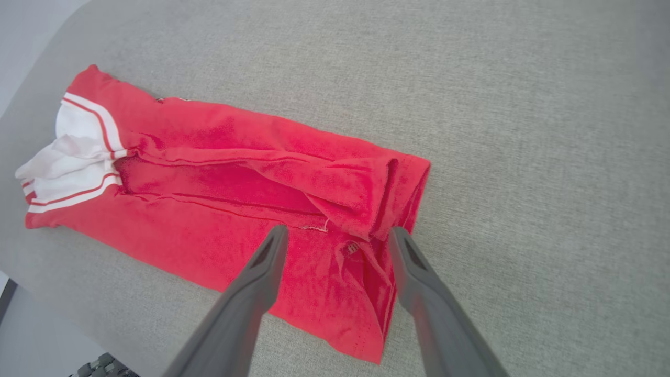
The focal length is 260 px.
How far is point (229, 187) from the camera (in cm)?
22.7
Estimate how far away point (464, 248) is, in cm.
17.5
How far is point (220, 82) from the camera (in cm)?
26.9
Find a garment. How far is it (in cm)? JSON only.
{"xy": [170, 176], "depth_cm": 24.6}
